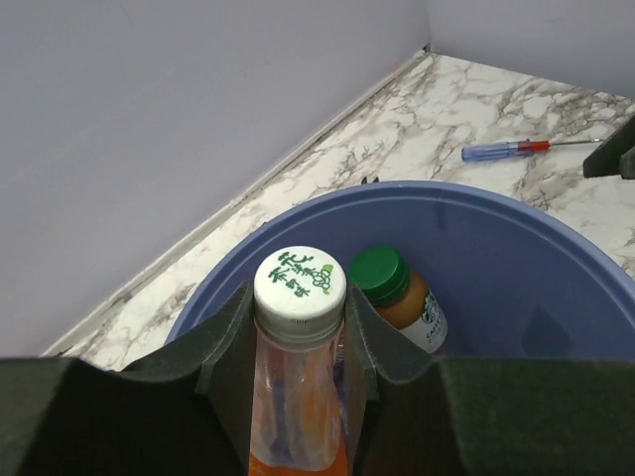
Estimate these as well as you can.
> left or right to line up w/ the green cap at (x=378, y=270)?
right
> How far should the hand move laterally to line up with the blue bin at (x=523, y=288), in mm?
right by 129
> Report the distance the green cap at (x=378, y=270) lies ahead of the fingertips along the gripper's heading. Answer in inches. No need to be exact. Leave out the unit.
3
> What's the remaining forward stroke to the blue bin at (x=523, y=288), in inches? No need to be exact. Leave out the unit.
2
